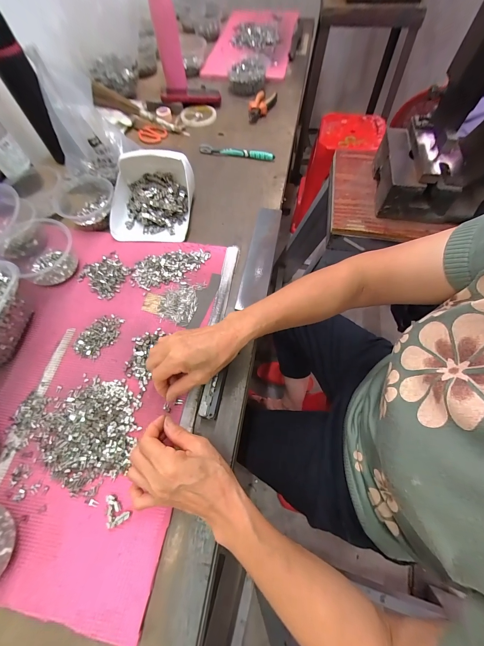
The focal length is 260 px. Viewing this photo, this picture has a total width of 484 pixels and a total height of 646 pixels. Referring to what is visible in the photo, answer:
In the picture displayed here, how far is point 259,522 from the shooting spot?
26.2 cm

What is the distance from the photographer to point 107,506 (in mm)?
303

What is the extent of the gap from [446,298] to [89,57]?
1038mm

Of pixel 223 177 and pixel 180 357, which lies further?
pixel 223 177

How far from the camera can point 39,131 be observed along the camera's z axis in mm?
561

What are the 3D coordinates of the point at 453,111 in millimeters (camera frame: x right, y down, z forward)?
(373, -373, 451)

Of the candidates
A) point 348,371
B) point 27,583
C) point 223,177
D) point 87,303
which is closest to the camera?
point 27,583

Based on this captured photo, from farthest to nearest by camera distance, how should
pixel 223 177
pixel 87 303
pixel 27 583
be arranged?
pixel 223 177 → pixel 87 303 → pixel 27 583

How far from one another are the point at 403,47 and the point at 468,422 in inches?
65.99

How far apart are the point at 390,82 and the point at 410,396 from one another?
1731 mm

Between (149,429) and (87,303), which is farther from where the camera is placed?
(87,303)

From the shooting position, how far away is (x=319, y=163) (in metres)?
1.197

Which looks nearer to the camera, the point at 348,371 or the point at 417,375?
the point at 417,375

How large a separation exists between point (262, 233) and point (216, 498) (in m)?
0.432

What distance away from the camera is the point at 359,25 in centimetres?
111.4

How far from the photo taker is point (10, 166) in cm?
52.7

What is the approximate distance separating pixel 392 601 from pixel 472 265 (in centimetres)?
86.9

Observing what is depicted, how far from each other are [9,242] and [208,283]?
0.355 metres

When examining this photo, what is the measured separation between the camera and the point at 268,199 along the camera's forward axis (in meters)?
0.555

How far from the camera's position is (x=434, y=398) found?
0.251 meters

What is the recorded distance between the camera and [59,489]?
1.034 feet

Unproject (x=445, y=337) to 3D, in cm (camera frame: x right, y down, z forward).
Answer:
(20.5, 1.5, 25.8)

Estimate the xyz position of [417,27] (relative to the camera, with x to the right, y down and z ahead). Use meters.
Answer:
(0.746, -1.254, 1.088)
